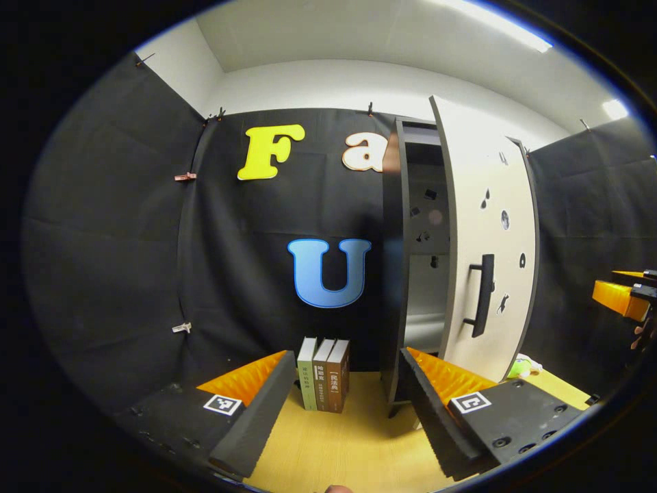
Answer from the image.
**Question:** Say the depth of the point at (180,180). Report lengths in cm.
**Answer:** 72.5 cm.

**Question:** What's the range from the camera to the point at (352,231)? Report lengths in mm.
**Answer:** 857 mm.

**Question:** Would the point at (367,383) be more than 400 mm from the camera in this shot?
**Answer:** yes

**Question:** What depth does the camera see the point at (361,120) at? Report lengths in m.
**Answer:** 0.888 m from the camera.

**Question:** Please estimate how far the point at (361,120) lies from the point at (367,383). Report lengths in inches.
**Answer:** Straight line: 52.5 in.

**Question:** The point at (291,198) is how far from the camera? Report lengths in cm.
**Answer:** That's 85.4 cm.

